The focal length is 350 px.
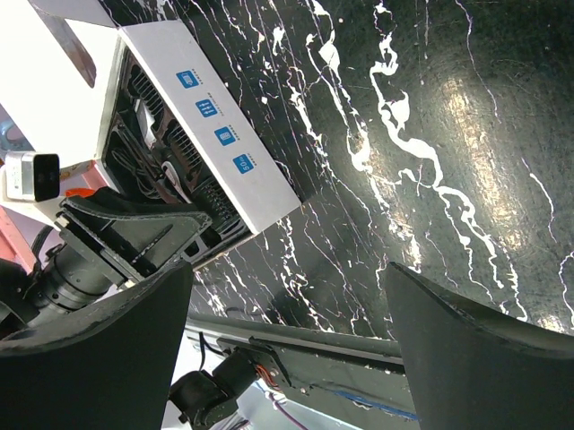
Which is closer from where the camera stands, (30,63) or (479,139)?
(479,139)

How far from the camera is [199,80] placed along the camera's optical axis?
310 mm

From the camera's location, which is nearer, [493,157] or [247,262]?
[493,157]

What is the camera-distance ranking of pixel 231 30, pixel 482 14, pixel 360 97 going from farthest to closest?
pixel 231 30
pixel 360 97
pixel 482 14

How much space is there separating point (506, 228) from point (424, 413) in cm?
15.4

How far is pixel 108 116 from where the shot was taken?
1.324 feet

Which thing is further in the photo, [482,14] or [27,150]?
[27,150]

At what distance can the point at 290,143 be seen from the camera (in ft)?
1.00

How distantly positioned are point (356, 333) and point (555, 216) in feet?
0.77

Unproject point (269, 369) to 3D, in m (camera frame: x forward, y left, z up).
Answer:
(0.577, 0.035, -0.249)

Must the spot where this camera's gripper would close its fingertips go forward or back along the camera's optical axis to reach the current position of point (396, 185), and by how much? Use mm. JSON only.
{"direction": "forward", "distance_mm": 104}

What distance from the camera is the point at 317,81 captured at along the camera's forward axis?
25.6 cm

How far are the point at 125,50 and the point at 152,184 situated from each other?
161 millimetres

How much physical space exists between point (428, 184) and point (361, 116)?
0.07 meters

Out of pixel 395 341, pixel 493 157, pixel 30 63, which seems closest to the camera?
pixel 493 157

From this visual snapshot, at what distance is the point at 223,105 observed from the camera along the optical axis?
0.32m

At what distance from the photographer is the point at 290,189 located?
1.078 feet

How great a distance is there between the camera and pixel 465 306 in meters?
0.09

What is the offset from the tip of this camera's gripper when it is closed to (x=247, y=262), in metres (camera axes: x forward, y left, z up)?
(0.318, 0.056, -0.038)

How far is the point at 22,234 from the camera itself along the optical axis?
0.49 metres

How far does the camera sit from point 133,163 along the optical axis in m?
0.43

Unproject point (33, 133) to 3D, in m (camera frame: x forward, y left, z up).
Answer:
(0.471, 0.349, 0.117)

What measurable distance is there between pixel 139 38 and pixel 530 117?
291mm

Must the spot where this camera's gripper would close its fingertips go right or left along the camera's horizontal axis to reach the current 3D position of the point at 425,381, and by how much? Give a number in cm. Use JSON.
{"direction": "right", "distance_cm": 4.2}

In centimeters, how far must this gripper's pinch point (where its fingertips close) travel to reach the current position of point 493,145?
14.0

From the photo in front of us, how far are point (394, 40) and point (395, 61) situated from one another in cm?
1.2

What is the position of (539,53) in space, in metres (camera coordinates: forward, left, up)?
(0.165, -0.118, 0.079)
